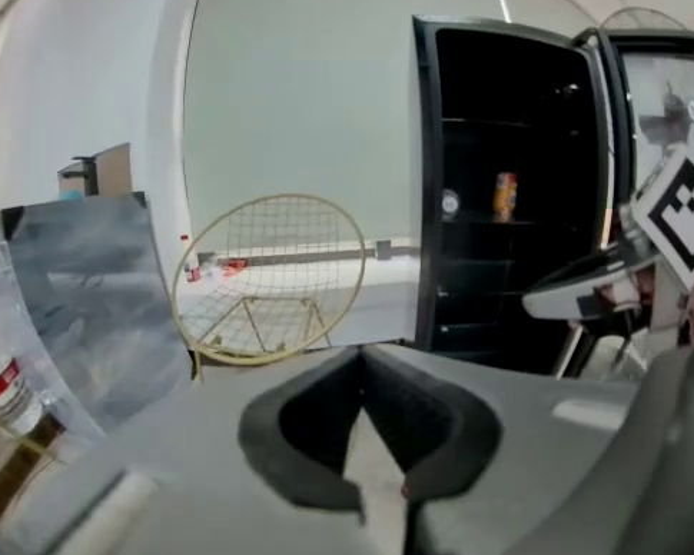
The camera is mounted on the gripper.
The distance from the camera to point (324, 276) comes out to 901 millimeters.
The distance from the camera to point (338, 248) comes out to 996 millimeters.
The distance from the camera to point (288, 288) comes out to 838 millimeters.
The distance from the camera to point (492, 210) comes out to 547 millimeters.
The distance from the camera to point (312, 193) comes out to 881 millimeters.
The distance from the camera to point (424, 245) comes out to 354 millimeters.
The distance separating point (168, 126) and point (312, 193) is roughly 713 millimeters.
